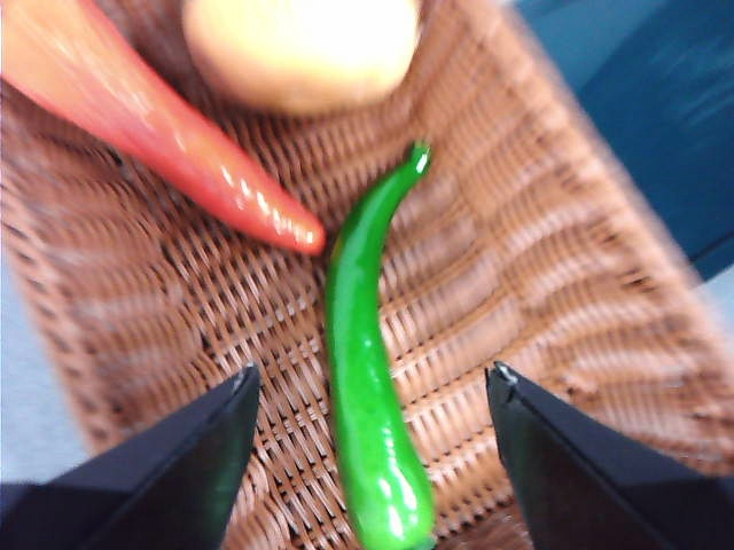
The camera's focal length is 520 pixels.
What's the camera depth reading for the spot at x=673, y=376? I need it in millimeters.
The camera is 188 mm from the spot at x=673, y=376.
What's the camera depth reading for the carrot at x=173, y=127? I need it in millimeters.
The camera is 201 mm from the carrot at x=173, y=127.
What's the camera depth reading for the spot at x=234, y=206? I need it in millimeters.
The camera is 215 mm from the spot at x=234, y=206.
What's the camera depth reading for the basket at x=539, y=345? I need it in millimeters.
The camera is 231 mm from the basket at x=539, y=345.
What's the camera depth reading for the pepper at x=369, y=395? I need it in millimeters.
The camera is 199 mm from the pepper at x=369, y=395.
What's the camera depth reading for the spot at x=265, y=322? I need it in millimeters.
The camera is 231 mm from the spot at x=265, y=322.
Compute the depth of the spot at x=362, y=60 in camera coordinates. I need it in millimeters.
Looks like 213 mm.
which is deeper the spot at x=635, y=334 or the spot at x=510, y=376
The spot at x=635, y=334, I'd say.
